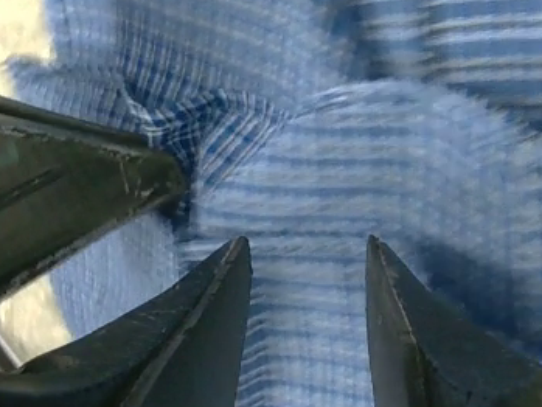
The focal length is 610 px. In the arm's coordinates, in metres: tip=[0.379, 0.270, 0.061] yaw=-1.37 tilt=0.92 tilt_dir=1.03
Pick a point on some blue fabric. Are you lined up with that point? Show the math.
Blue fabric: pixel (517, 42)
Going straight down, the gripper lands at: (355, 233)
Gap right in the image ≈ 0.032 m
Gap up in the image ≈ 0.051 m
Image right, in the arm's axes = (cos(yaw), sin(yaw)) = (cos(-1.37), sin(-1.37)) = (0.199, -0.980)
Image up, in the arm's axes = (-sin(yaw), cos(yaw)) = (0.980, 0.199)
Move = gap right · image right + gap up · image up = 0.032 · (0.199, -0.980) + 0.051 · (0.980, 0.199) = (0.056, -0.021) m
New position = tip + move = (0.379, 0.270) + (0.056, -0.021) = (0.435, 0.249) m
Distance to move = √(0.056² + (-0.021)²) = 0.060 m
Lined up (within 0.02 m)? 0.060 ≥ 0.02, so no
